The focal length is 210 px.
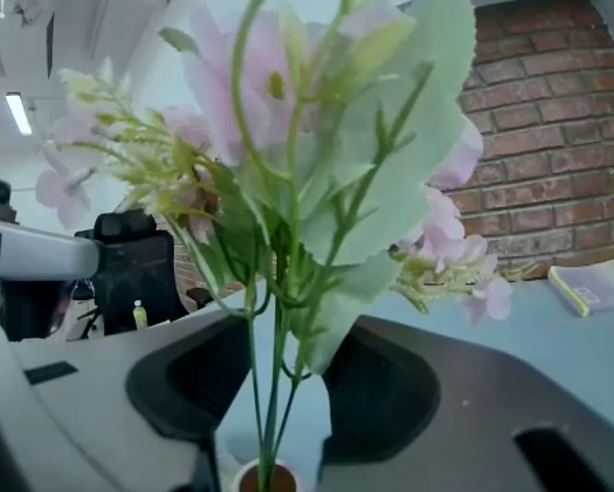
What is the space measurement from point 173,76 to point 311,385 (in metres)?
1.44

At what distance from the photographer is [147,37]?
3.226 feet

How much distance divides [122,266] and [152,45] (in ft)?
5.80

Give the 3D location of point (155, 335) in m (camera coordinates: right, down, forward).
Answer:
(-0.051, 0.033, 0.060)

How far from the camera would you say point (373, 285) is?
8.1cm

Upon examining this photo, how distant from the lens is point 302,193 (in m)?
0.07

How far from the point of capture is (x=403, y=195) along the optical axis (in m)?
0.07

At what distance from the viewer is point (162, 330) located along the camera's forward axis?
0.07 meters

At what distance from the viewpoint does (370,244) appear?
7.5 cm

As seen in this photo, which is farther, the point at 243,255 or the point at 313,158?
the point at 243,255

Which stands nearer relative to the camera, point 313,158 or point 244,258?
point 313,158

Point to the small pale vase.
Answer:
(267, 489)

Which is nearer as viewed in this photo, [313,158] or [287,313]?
[313,158]

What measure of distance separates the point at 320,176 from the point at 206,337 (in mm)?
69

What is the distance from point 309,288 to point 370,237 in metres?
0.03

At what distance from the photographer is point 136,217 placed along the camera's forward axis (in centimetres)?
94.8

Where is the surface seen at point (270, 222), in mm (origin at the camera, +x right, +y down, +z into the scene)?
(-14, -9, 77)

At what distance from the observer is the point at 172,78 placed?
782 millimetres
